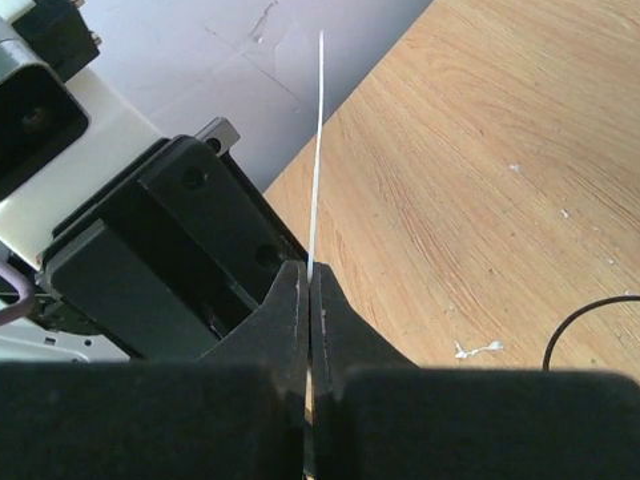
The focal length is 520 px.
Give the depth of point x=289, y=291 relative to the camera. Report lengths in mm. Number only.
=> 116
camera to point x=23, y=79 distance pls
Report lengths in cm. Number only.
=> 12.9
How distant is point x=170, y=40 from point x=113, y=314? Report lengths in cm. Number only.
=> 56.2
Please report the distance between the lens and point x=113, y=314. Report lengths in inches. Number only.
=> 6.1
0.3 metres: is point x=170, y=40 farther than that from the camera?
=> yes
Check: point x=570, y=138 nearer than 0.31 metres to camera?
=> no
